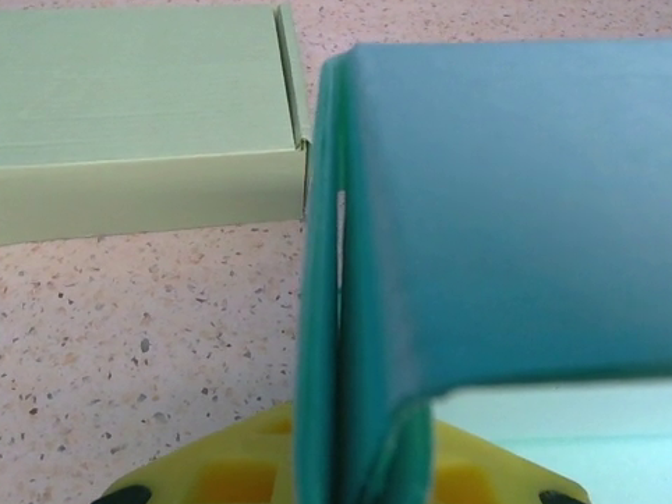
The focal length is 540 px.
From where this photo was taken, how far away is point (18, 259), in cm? 21.9
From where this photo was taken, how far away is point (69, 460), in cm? 17.8
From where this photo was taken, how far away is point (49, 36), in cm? 23.7
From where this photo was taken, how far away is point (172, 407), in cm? 19.0
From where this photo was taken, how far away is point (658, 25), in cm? 36.3
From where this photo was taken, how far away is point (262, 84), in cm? 23.1
